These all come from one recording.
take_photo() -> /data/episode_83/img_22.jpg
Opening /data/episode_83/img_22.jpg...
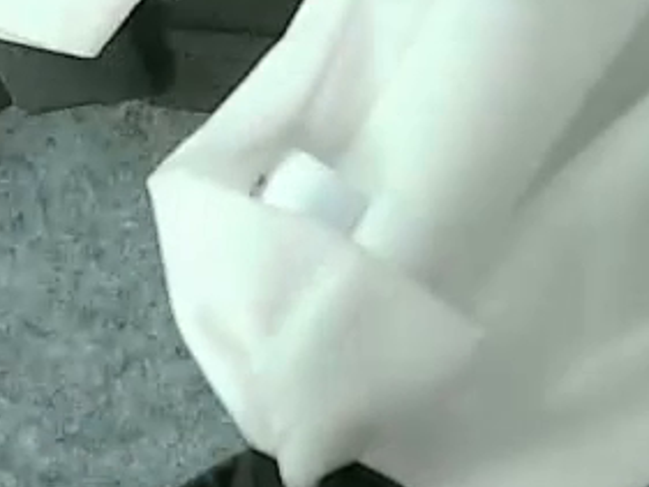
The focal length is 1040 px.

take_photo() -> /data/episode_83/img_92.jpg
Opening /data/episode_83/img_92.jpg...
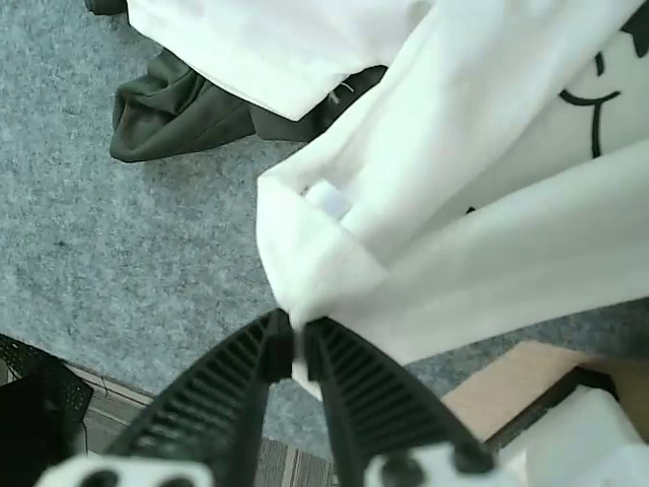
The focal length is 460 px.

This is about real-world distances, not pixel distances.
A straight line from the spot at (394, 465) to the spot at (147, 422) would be 1.8 inches long.
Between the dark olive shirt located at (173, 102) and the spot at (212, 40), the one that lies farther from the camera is the dark olive shirt located at (173, 102).
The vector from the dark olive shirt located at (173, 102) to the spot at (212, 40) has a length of 2.0 inches.
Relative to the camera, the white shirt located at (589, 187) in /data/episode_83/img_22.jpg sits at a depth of 6.0 inches.
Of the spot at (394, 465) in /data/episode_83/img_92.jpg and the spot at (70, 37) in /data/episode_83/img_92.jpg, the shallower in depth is the spot at (394, 465) in /data/episode_83/img_92.jpg.
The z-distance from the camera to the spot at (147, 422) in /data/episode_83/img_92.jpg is 3.4 inches.
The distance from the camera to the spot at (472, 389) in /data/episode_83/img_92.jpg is 8.0 inches.
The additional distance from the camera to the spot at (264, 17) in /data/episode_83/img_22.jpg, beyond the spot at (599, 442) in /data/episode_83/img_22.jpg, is 1.1 inches.
